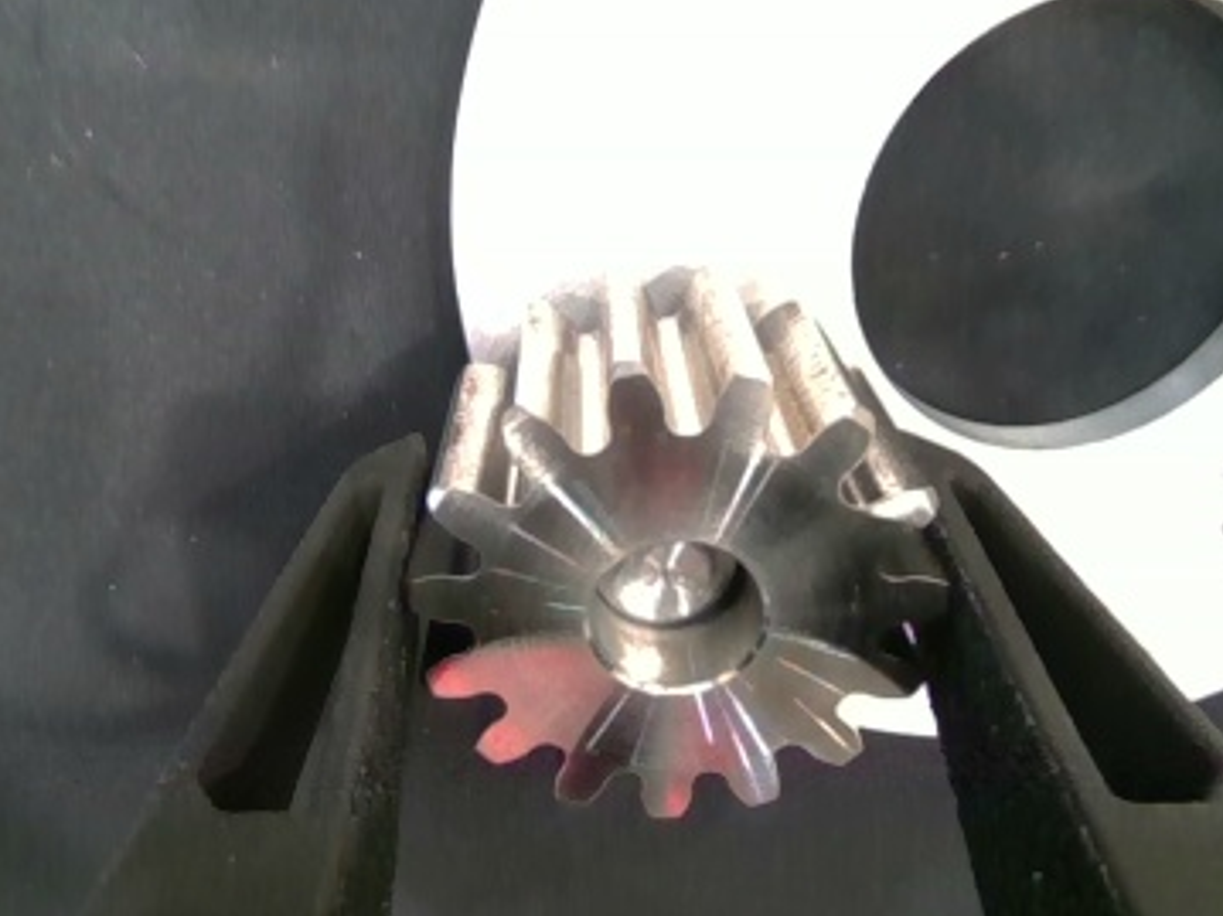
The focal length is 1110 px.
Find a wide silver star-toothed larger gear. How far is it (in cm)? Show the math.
Location: (679, 492)
Edges: (431, 493), (941, 600)
Size in the image = √((941 - 431)² + (600 - 493)²) = 521 px
True size ≈ 4.7 cm
Depth = focal length · true size / size in the image = 1110 · 4.7 / 521 = 10.0 cm
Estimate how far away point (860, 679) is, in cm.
10.5
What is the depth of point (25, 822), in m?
0.171
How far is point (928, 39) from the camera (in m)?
0.110
